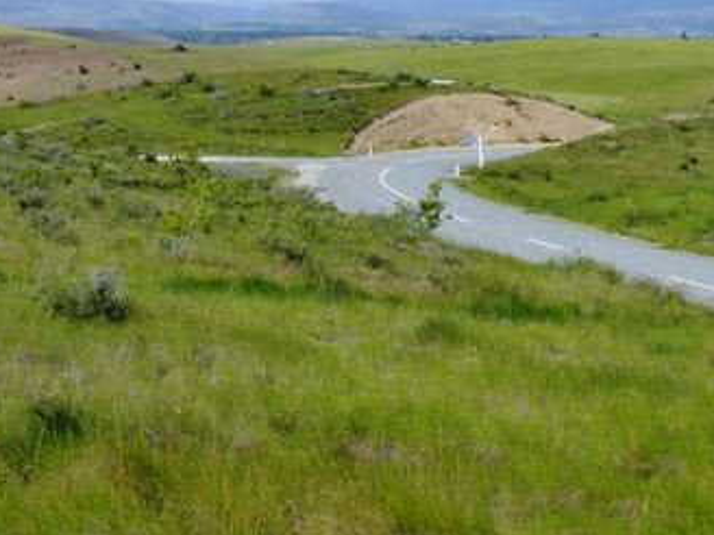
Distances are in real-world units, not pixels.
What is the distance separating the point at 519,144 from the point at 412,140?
270 inches

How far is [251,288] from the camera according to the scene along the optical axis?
15881mm

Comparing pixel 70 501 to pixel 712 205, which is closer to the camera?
pixel 70 501

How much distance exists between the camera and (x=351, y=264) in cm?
2126

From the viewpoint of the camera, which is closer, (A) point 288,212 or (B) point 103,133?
(A) point 288,212

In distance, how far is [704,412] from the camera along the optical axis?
9152 mm

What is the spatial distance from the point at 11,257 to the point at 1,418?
33.5ft

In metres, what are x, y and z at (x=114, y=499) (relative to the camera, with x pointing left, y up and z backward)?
(1.36, -1.30, -5.98)

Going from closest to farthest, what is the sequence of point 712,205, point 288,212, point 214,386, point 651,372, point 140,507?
point 140,507 → point 214,386 → point 651,372 → point 288,212 → point 712,205

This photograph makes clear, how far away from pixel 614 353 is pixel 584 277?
10.2 meters

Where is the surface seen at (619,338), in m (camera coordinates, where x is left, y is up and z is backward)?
(-3.32, -0.89, -14.35)

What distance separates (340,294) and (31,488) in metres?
10.2

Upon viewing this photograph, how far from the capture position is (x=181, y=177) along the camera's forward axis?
122ft

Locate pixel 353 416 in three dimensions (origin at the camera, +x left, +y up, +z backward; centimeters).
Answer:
(4, -113, -833)

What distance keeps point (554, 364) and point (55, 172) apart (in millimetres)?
23882

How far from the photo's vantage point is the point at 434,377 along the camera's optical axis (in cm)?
1008

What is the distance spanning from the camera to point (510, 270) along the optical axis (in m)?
23.0

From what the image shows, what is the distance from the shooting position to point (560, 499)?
22.0 ft

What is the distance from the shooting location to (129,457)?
6.68 meters

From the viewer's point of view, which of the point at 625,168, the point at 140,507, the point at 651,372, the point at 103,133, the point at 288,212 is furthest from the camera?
the point at 103,133

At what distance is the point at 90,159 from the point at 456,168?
19300mm

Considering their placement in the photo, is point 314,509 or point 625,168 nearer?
point 314,509

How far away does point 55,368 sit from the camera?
9.53 meters
